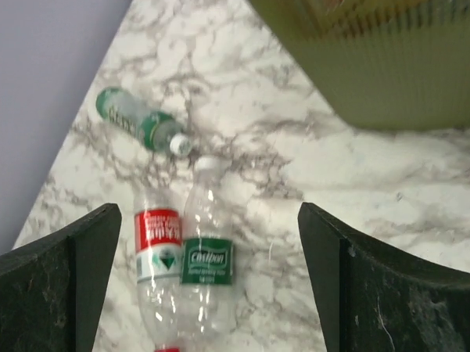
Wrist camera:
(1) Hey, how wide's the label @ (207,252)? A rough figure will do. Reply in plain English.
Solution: Close to 6 cm.
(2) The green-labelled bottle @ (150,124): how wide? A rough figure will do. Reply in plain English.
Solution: About 5 cm.
